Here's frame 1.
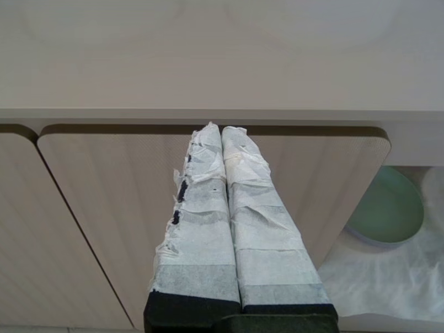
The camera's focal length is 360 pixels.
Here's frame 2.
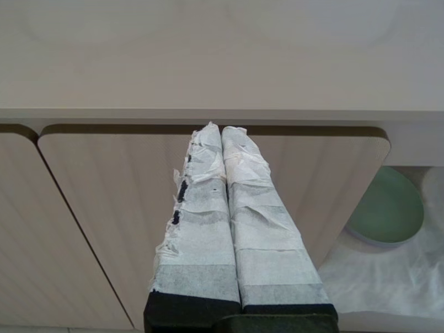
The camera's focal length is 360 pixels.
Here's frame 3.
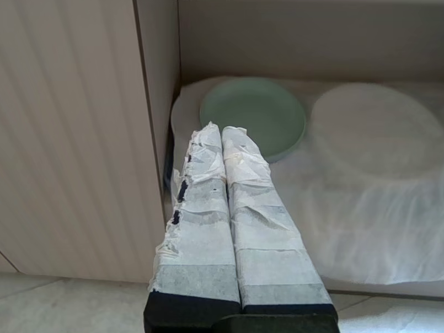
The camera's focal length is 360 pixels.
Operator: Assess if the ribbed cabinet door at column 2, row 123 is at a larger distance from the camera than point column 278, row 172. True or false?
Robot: False.
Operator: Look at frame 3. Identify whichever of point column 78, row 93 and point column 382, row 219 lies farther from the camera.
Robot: Point column 382, row 219.
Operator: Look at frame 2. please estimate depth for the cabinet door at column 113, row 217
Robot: 52.8 centimeters.
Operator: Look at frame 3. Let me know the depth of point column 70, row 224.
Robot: 68.2 centimeters.
